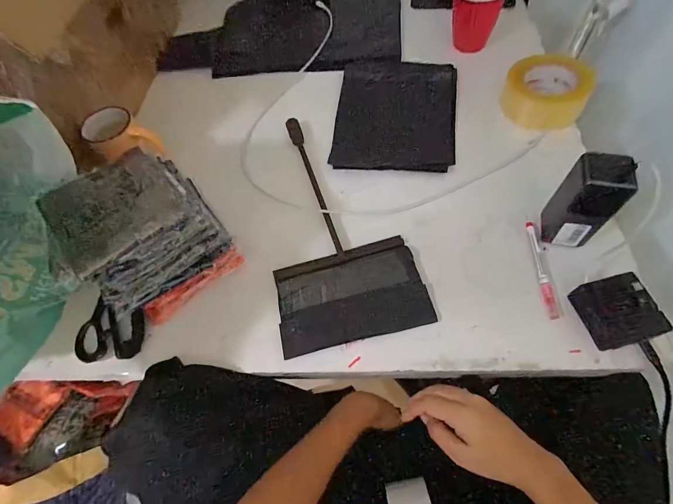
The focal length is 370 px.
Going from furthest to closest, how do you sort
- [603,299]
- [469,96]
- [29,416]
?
[29,416], [469,96], [603,299]

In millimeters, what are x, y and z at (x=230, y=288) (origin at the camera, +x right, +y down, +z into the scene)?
(-146, 50, 505)

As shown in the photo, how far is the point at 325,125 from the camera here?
0.64 meters

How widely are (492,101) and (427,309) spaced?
407 millimetres

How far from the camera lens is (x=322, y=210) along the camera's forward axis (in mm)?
551

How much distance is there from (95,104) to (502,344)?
707 mm

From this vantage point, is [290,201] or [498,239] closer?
[498,239]

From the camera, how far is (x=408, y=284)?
48.4 cm

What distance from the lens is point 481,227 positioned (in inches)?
20.81

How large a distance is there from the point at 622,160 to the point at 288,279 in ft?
1.35

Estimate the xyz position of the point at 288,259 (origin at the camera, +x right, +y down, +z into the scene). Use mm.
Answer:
(-68, 10, 517)

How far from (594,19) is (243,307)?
86.9cm

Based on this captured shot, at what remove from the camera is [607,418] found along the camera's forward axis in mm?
478

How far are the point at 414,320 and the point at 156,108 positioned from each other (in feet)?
2.05

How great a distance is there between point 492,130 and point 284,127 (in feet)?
1.15

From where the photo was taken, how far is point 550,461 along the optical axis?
343 millimetres

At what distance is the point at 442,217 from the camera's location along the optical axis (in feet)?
1.79

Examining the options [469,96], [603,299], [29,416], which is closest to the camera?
[603,299]

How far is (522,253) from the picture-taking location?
19.42 inches

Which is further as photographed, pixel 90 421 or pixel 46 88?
pixel 90 421

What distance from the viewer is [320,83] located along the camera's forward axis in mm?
693

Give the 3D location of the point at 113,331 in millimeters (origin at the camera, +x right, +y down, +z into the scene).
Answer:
(-292, 104, 478)

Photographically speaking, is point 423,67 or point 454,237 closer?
point 454,237
